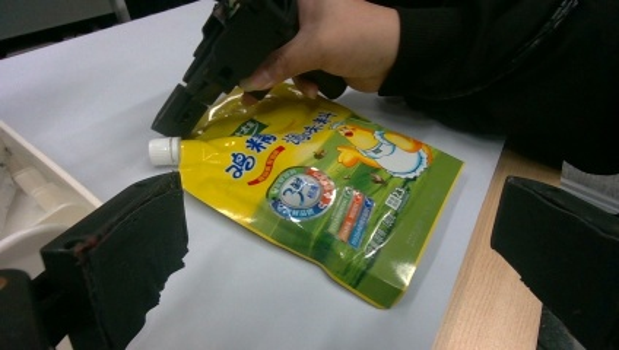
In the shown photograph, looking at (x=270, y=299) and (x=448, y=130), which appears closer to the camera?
(x=270, y=299)

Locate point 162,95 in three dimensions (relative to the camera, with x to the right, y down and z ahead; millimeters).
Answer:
(-145, -79, 311)

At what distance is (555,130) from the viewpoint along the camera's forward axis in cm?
23.4

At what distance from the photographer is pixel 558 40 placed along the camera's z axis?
0.201 meters

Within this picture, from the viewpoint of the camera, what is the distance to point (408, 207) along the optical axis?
189 millimetres

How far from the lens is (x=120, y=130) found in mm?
268

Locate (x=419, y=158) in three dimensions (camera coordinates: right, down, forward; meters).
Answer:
(0.075, -0.012, 0.215)

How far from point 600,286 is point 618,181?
150.5cm

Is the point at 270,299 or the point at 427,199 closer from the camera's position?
the point at 270,299

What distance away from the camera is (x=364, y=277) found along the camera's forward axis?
166mm

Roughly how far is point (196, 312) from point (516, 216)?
150 millimetres

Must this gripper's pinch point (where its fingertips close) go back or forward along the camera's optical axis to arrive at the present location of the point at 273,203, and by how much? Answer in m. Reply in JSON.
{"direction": "forward", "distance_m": 0.078}

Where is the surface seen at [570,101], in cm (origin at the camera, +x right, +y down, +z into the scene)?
(18.1, -5.2, 21.8)

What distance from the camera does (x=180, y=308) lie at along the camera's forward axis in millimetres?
163

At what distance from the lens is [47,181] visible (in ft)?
0.637

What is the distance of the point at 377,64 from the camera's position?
0.740 ft

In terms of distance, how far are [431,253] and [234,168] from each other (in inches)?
5.39

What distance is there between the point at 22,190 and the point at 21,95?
154 millimetres

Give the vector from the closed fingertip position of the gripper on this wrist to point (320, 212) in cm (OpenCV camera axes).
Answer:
(-0.3, 1.4, 7.1)

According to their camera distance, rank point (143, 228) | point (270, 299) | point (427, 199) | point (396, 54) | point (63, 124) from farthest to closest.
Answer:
point (63, 124) → point (396, 54) → point (427, 199) → point (270, 299) → point (143, 228)

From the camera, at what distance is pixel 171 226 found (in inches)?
3.09

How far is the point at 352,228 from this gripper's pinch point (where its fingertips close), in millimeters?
69

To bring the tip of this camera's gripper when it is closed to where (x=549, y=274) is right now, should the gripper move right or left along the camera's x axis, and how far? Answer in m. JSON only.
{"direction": "right", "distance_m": 0.046}

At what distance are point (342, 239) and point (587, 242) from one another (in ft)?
0.388

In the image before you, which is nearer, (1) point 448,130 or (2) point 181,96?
(2) point 181,96

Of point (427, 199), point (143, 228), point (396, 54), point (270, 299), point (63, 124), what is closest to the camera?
point (143, 228)

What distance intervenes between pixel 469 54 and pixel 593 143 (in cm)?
11.7
